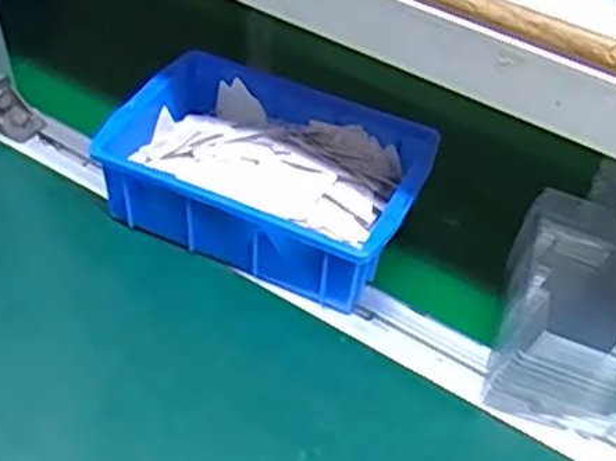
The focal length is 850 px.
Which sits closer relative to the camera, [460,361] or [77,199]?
[460,361]

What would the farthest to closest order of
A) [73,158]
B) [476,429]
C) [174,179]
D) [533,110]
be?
[73,158] → [174,179] → [476,429] → [533,110]

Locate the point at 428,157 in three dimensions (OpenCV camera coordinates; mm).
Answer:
(80, -48, 564)

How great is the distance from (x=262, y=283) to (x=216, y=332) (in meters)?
0.05

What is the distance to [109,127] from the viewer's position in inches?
22.17

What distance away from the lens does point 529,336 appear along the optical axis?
484mm

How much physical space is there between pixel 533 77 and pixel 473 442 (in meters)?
0.21

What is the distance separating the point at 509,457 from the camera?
48.3 cm

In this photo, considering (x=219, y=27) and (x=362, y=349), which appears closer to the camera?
(x=362, y=349)

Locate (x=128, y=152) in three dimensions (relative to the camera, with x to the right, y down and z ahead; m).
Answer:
(-0.123, -0.054, 0.580)

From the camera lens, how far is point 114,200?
57.2 centimetres

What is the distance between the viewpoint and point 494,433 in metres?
0.49

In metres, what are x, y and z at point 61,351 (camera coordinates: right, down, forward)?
(-0.150, 0.074, 0.517)

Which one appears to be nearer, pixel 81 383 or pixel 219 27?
pixel 81 383

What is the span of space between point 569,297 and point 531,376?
55 millimetres

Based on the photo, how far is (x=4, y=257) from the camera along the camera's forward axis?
22.18 inches

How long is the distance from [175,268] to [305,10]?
19.7 cm

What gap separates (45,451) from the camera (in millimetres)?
474

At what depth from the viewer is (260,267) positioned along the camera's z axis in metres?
0.55

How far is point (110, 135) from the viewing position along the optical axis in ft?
1.85

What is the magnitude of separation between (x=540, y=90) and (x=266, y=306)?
0.771ft

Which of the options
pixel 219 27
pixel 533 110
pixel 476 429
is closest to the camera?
pixel 533 110

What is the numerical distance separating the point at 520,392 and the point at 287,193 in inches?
7.40
